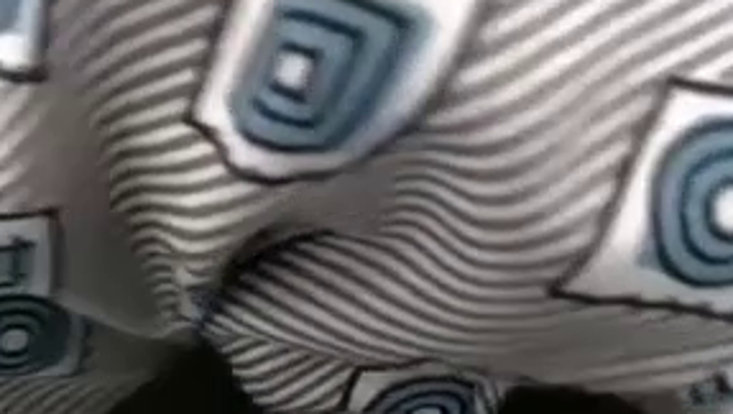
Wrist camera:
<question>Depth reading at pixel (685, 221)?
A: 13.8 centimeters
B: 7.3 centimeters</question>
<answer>B</answer>
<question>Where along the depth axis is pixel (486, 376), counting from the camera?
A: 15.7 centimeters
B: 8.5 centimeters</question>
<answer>B</answer>
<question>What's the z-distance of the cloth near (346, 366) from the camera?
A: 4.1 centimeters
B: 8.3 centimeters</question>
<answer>B</answer>
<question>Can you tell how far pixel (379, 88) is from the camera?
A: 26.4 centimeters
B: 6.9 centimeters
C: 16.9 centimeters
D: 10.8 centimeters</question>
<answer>B</answer>
